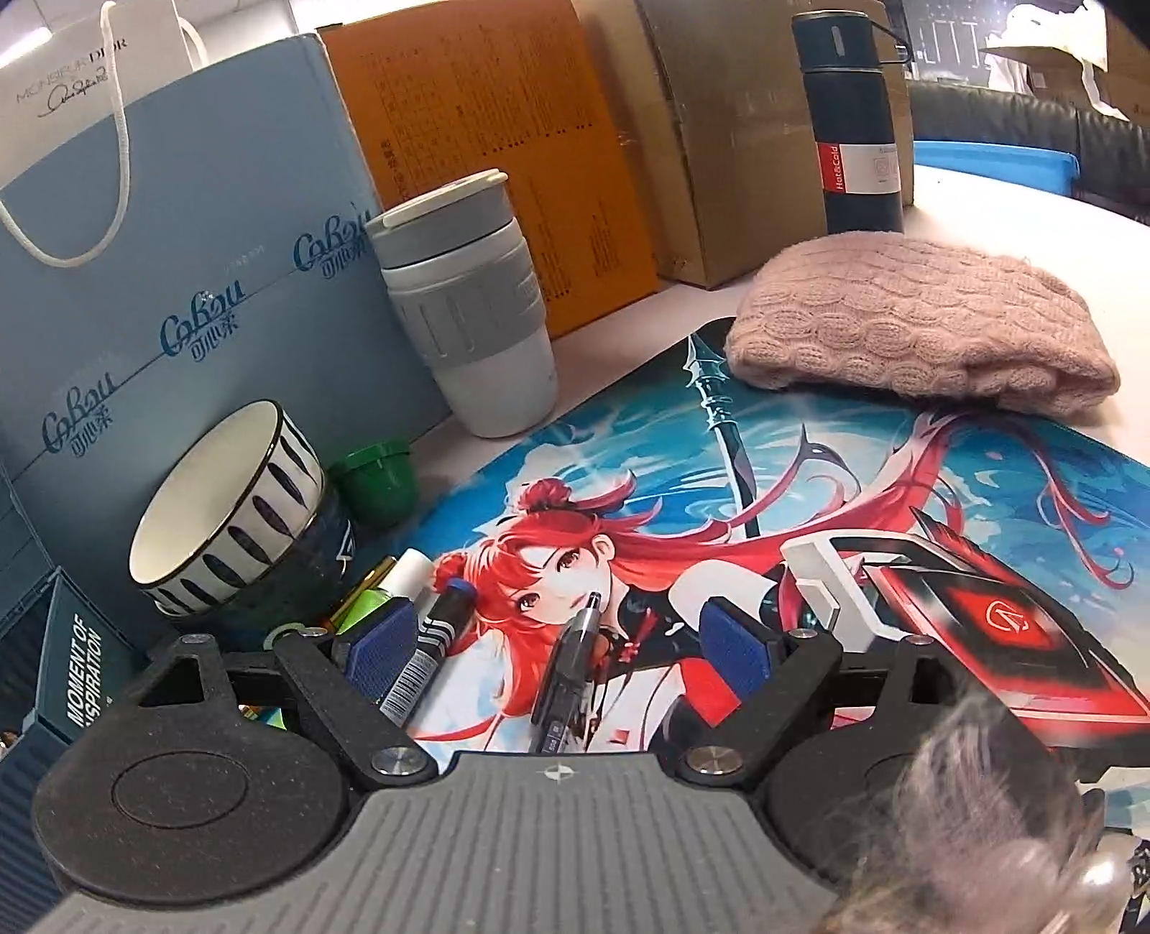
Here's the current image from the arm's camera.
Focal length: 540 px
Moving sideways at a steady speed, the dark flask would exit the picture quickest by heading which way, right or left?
right
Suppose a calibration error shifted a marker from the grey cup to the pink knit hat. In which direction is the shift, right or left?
right
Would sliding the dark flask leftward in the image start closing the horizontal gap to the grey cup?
yes
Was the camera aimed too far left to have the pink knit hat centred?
yes
